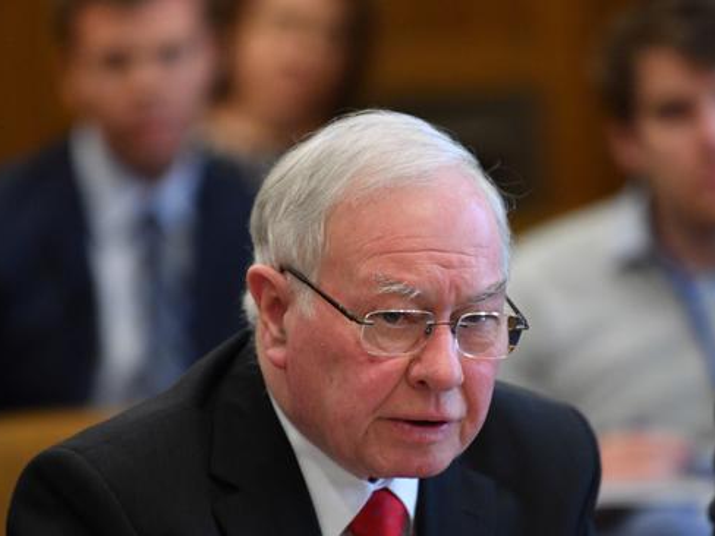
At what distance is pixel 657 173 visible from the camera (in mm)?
7899

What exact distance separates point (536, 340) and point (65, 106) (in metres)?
4.89

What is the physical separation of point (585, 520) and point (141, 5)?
13.0 ft

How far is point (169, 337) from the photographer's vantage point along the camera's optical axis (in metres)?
8.28

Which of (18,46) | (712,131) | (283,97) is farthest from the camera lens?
(18,46)

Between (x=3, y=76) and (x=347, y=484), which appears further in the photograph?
(x=3, y=76)

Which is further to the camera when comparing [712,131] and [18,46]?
[18,46]

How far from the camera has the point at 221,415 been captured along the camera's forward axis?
456 cm

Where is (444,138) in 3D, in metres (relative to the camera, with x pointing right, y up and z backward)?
(0.11, 0.16, -4.41)

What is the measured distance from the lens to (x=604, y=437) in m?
7.44

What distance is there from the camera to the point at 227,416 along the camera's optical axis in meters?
4.56

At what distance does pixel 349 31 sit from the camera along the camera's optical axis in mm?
10024

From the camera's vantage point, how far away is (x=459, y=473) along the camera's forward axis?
4.71 metres

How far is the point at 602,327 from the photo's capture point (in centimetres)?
797

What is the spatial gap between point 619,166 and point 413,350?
8.26 metres

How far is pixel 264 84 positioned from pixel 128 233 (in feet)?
5.42

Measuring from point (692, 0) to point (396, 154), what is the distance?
378 centimetres

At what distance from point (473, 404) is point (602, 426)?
3.51m

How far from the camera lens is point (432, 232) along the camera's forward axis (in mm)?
4199

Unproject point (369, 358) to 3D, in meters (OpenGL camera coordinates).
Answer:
(0.01, -0.11, -4.19)

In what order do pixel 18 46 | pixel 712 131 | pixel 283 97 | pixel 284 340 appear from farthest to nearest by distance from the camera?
pixel 18 46 → pixel 283 97 → pixel 712 131 → pixel 284 340

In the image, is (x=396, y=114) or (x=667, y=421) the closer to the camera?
(x=396, y=114)

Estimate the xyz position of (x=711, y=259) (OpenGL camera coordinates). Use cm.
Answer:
(79, 2, -796)
